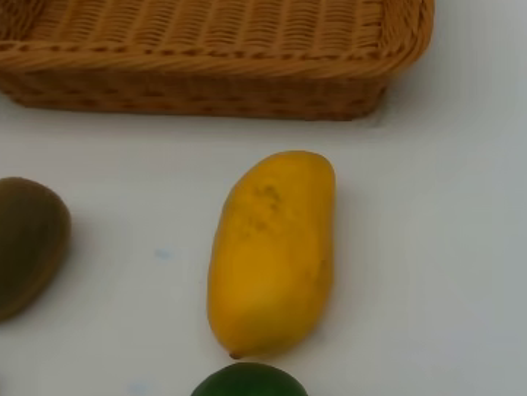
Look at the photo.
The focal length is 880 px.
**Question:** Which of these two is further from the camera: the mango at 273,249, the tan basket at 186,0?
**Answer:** tan basket

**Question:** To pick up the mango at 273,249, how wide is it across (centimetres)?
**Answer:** 5.8

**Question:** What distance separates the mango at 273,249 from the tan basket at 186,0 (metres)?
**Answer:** 0.267

